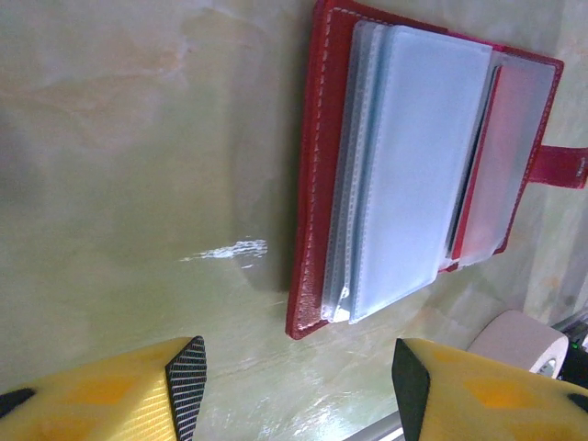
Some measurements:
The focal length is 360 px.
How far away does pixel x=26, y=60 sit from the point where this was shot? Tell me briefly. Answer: 64 mm.
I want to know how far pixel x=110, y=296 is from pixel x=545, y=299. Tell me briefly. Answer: It comes to 373 mm.
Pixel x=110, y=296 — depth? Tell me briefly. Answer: Somewhere near 88 mm.
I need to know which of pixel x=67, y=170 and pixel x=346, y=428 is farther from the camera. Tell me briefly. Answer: That's pixel x=346, y=428.
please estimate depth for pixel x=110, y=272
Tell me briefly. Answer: Roughly 86 mm.
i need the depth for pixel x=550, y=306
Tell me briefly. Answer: Pixel x=550, y=306 sits about 352 mm away.
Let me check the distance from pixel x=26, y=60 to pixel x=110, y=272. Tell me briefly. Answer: 47 mm or so.
